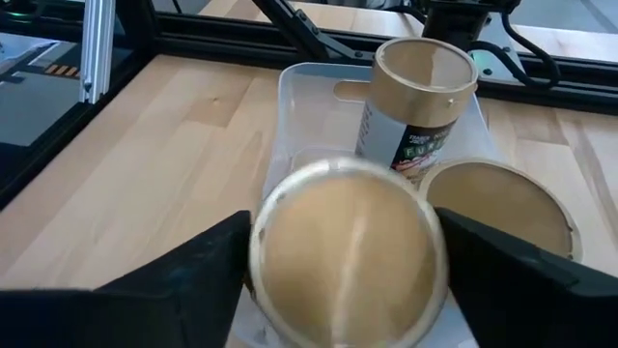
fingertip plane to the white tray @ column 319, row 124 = 221 millimeters.
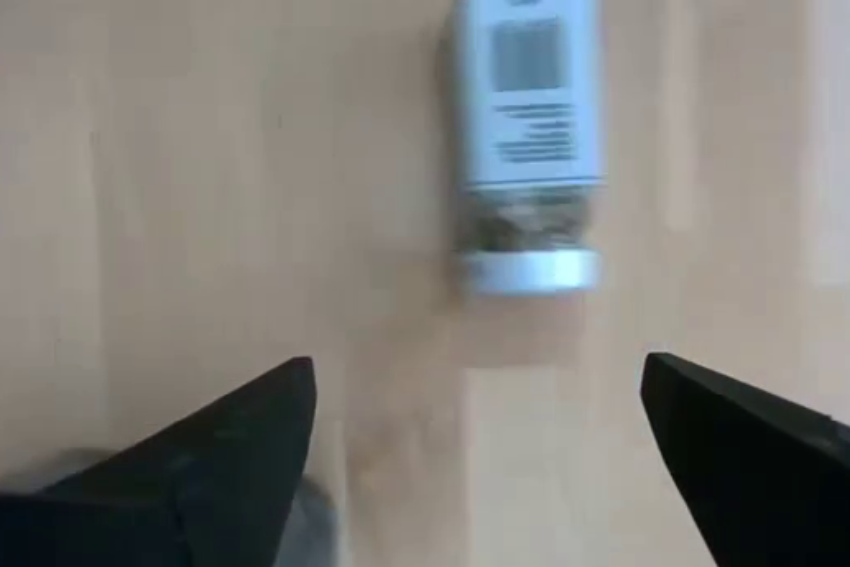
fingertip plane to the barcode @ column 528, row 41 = 86 millimeters.
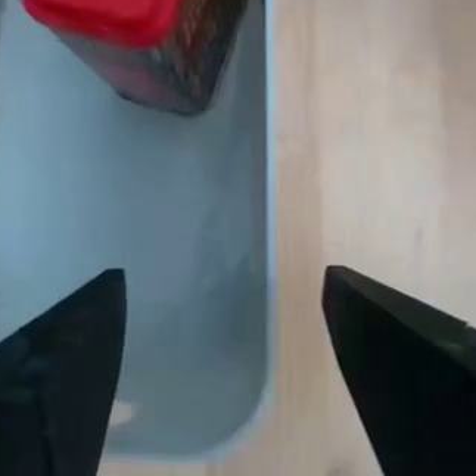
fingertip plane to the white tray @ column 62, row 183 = 114 millimeters.
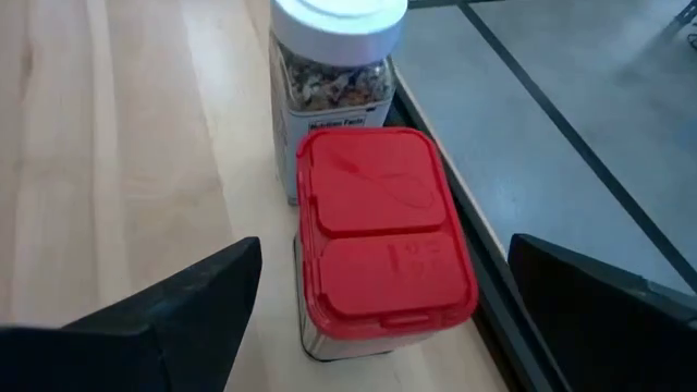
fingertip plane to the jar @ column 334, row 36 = 19 millimeters.
